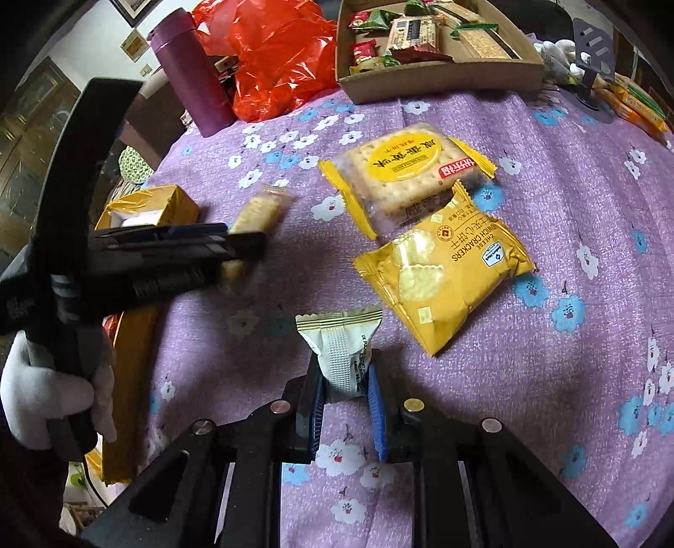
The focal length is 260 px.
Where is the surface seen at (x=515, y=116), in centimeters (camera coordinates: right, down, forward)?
(14.7, -14.8, 14.8)

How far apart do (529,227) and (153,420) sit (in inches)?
12.60

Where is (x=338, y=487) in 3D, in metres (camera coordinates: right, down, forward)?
(-0.003, 0.106, 0.110)

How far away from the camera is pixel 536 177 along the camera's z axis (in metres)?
0.13

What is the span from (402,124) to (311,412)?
215 millimetres

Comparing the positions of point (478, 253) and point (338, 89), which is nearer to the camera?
point (478, 253)

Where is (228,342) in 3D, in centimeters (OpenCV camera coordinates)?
(-7.9, 3.6, 16.2)

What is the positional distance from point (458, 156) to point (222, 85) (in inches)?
13.64

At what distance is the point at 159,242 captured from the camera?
9.3cm

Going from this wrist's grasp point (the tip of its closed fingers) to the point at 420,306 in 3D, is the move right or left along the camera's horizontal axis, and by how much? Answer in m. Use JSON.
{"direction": "right", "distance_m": 0.033}

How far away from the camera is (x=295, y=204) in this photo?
187 mm

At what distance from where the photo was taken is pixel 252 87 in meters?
0.24

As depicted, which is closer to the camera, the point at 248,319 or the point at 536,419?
the point at 536,419

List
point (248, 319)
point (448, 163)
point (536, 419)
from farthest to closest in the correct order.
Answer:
point (248, 319)
point (448, 163)
point (536, 419)

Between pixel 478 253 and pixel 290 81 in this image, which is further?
pixel 290 81

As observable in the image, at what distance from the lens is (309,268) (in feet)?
0.54

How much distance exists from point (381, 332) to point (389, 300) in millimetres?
20

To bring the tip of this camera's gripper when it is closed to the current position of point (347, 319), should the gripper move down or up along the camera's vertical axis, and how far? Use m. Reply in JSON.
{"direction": "up", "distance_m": 0.025}

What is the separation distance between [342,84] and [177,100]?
1.32m

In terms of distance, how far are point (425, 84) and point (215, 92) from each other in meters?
0.28

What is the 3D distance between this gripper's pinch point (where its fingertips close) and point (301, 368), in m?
0.03

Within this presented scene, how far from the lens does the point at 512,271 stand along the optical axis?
0.349 feet

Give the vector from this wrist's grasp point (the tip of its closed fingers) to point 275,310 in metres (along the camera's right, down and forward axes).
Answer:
(-0.044, -0.023, 0.031)

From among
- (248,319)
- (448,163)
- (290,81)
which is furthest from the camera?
(290,81)

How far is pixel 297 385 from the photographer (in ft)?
0.30

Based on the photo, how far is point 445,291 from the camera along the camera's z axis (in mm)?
110

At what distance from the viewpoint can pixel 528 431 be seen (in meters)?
0.09
